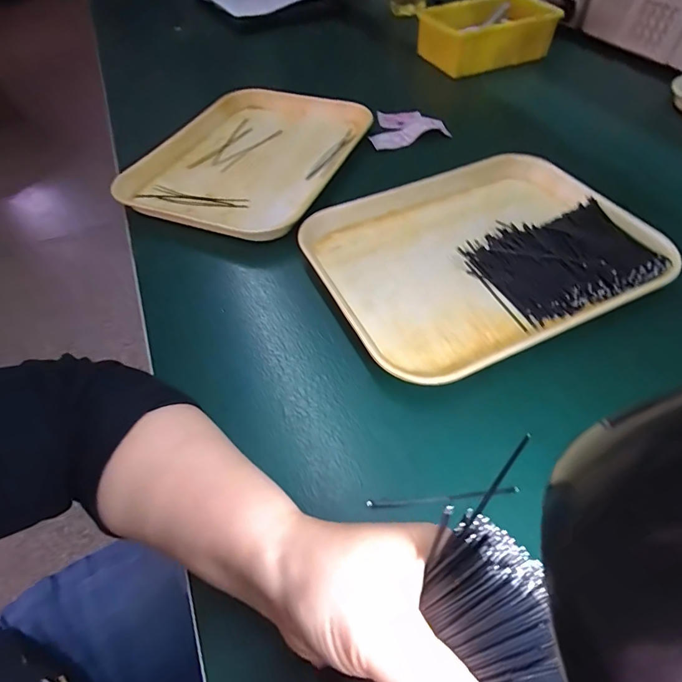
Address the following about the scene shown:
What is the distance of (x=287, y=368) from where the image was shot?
335 mm

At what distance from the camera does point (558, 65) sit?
2.161ft

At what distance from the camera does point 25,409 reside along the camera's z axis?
0.771 feet

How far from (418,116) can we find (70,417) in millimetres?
545

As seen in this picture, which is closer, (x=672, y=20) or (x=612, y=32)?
(x=672, y=20)

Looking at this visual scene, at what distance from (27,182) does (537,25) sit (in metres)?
2.31

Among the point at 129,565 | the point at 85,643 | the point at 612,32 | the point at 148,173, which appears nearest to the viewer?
the point at 85,643

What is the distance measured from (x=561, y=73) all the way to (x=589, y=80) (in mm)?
43

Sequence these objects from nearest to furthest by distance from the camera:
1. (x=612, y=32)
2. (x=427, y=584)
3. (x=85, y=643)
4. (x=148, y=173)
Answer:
(x=427, y=584)
(x=85, y=643)
(x=148, y=173)
(x=612, y=32)

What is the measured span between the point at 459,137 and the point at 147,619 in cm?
64.0

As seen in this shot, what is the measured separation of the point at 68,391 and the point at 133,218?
0.28 m

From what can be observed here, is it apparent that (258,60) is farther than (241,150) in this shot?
Yes

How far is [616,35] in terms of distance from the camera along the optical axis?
0.67m

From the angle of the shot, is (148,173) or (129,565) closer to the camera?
(129,565)

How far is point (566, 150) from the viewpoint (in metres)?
0.58

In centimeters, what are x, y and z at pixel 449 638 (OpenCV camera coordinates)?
(3.8, 10.3, 14.4)

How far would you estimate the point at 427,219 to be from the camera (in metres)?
0.44

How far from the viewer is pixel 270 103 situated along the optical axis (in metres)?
0.60

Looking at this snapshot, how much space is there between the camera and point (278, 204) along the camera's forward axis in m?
0.47

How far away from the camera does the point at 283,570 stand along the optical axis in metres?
0.17

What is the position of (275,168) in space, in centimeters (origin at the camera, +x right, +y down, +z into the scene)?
(-8.4, -22.1, 53.0)

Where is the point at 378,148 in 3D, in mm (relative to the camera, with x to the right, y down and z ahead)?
(48, -247, 529)

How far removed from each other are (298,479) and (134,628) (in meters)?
0.23
